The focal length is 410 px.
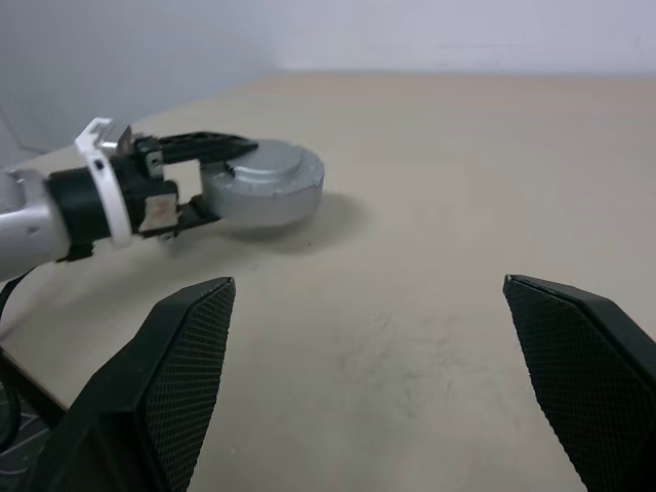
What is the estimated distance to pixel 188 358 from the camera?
7.2cm

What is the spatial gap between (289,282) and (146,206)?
0.324 feet

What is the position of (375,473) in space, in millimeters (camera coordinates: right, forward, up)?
(21, 161, -91)

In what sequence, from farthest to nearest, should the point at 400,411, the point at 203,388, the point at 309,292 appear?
the point at 309,292 > the point at 400,411 > the point at 203,388

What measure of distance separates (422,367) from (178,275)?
0.17 m

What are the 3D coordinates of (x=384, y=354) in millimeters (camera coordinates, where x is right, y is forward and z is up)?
(32, 211, -57)

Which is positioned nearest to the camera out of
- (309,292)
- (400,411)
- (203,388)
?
(203,388)

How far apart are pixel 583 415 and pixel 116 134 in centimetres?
26.6

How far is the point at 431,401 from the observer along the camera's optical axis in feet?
0.61

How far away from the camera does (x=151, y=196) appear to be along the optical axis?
0.24 metres

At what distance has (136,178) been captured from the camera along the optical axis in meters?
0.24

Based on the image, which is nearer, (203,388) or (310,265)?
(203,388)

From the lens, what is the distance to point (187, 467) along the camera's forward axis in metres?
0.07

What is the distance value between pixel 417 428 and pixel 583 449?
11.1cm

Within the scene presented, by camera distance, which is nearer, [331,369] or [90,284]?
[331,369]

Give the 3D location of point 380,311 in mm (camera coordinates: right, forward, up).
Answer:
(34, 237, -38)

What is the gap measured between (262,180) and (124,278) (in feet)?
0.40

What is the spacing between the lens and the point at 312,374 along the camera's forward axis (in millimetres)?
205

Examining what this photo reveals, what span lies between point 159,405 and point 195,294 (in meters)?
0.03

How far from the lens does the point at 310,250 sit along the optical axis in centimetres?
28.8

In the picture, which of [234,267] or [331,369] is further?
[234,267]

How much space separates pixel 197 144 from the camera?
0.836 ft

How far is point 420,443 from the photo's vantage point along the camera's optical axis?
0.554 feet
